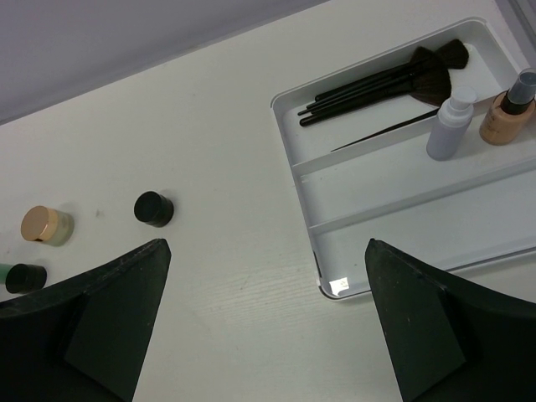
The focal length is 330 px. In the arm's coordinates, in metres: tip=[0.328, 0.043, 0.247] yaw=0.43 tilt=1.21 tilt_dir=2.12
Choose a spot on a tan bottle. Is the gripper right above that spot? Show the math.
Tan bottle: at (512, 108)
Where the gripper would land: (335, 287)
Gap right in the picture: about 0.185 m
Gap up in the picture: about 0.155 m
Picture right, in the arm's axes = (cos(yaw), sin(yaw)) = (cos(0.43), sin(0.43)) = (0.909, 0.417)
Picture up, in the arm's axes = (-sin(yaw), cos(yaw)) = (-0.417, 0.909)
Move = gap right * picture right + gap up * picture up = 0.185 * (0.909, 0.417) + 0.155 * (-0.417, 0.909) = (0.104, 0.218) m
Goal = tip + move = (0.328, 0.043) + (0.104, 0.218) = (0.432, 0.261) m
Length of the move = sqrt(0.104^2 + 0.218^2) = 0.242 m
Lined up (within 0.02 m)? 0.242 >= 0.02, so no
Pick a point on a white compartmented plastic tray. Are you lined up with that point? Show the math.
White compartmented plastic tray: at (456, 213)
Where the gripper would land: (335, 287)
Gap right in the picture: about 0.134 m
Gap up in the picture: about 0.075 m
Picture right, in the arm's axes = (cos(yaw), sin(yaw)) = (cos(0.43), sin(0.43)) = (0.909, 0.417)
Picture up, in the arm's axes = (-sin(yaw), cos(yaw)) = (-0.417, 0.909)
Move = gap right * picture right + gap up * picture up = 0.134 * (0.909, 0.417) + 0.075 * (-0.417, 0.909) = (0.091, 0.124) m
Goal = tip + move = (0.328, 0.043) + (0.091, 0.124) = (0.419, 0.167) m
Length of the move = sqrt(0.091^2 + 0.124^2) = 0.154 m
Lined up (within 0.02 m)? 0.154 >= 0.02, so no
